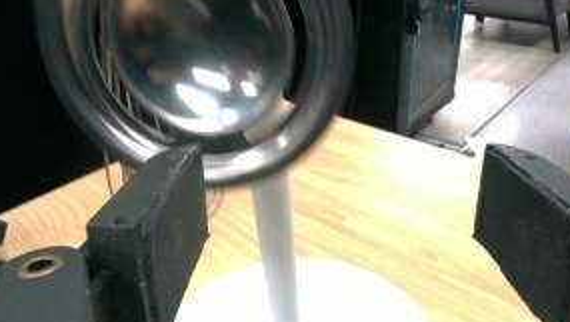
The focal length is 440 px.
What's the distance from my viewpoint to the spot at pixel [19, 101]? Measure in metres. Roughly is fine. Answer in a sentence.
Relative to the camera, the spot at pixel [19, 101] sits at a depth of 1.11 meters.
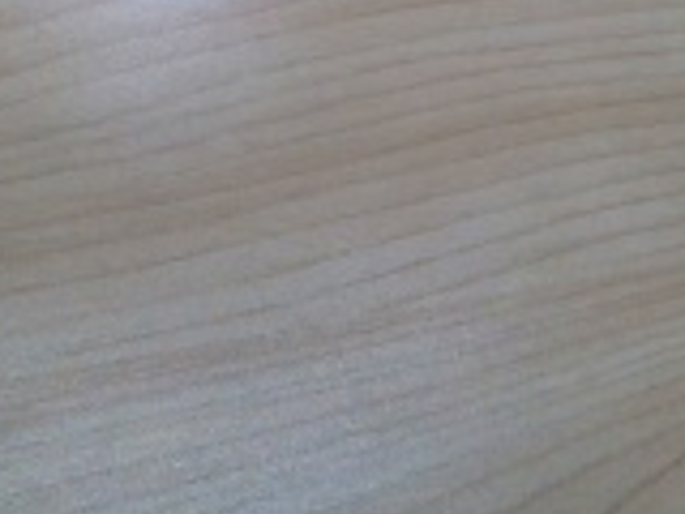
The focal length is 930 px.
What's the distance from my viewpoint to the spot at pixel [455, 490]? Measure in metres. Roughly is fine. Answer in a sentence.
Relative to the camera, the spot at pixel [455, 490] sits at a depth of 0.12 meters.
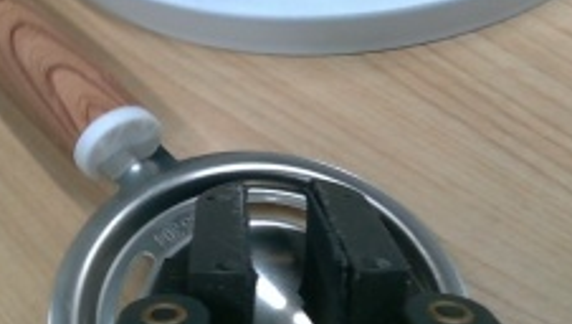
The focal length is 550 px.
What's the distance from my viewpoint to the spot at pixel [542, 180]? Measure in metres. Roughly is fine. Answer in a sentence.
Relative to the camera, the spot at pixel [542, 180] sits at a depth of 0.12 meters.
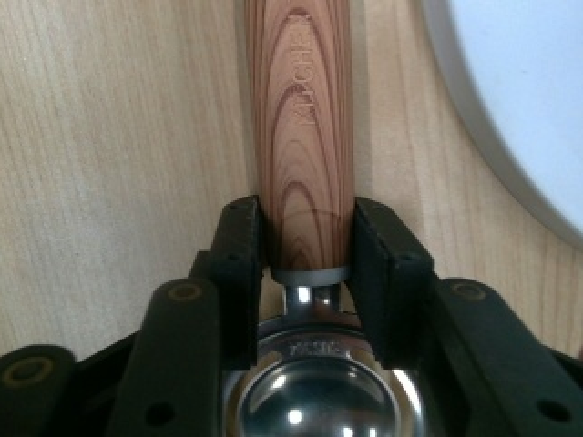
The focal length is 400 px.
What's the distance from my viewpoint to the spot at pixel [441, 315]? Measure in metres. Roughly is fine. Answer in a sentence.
Relative to the camera, the spot at pixel [441, 315] sits at a depth of 0.07 meters.
